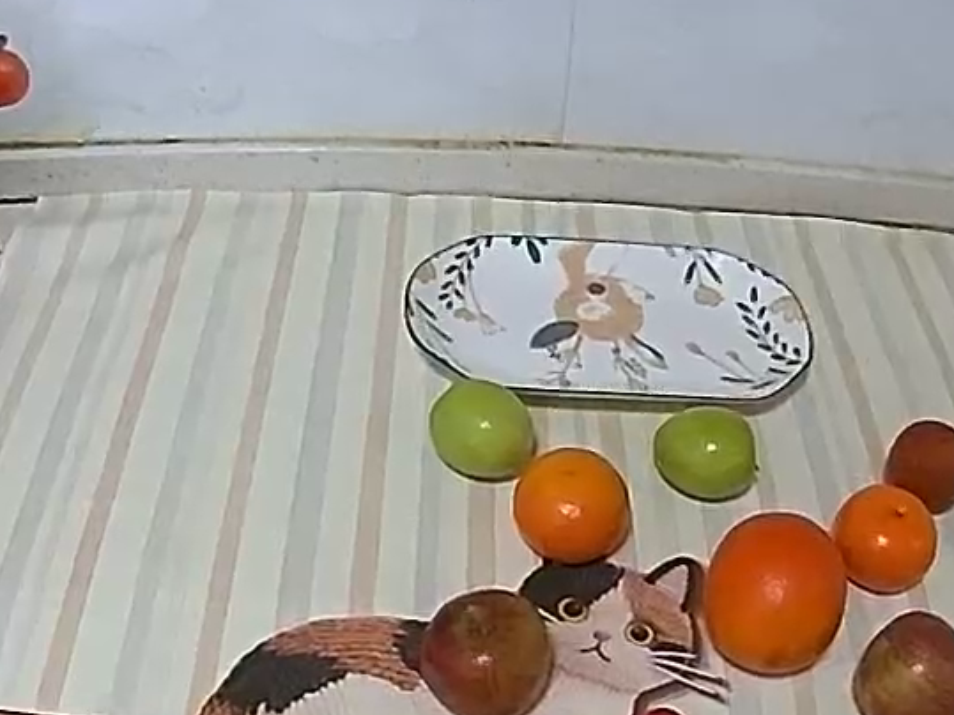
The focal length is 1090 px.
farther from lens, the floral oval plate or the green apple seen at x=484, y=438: The floral oval plate.
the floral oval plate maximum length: 28.4cm.
